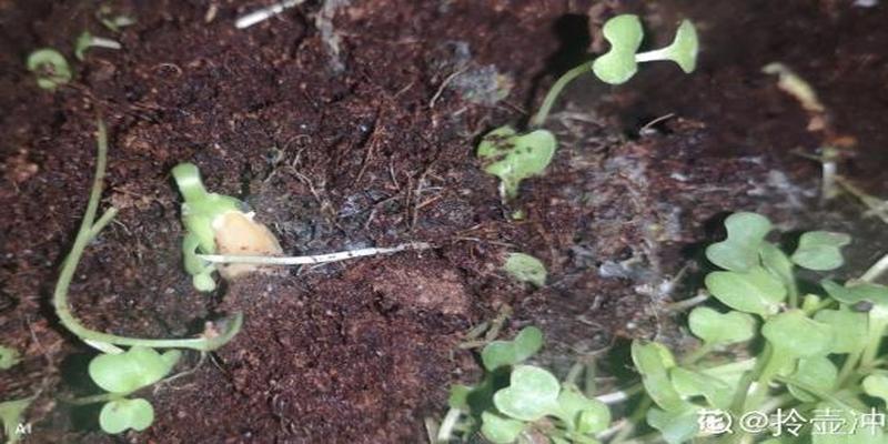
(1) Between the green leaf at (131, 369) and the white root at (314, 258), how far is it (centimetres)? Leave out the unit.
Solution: 2.8
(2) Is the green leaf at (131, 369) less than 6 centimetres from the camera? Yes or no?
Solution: No.
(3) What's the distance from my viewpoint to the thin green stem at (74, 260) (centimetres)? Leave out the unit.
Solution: 12.3
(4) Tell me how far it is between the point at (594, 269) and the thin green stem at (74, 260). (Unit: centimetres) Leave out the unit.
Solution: 7.3
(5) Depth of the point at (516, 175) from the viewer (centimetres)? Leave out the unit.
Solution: 13.2
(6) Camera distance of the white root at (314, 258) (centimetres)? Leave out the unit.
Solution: 12.6
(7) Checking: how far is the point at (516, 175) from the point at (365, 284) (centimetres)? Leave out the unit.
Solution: 2.7
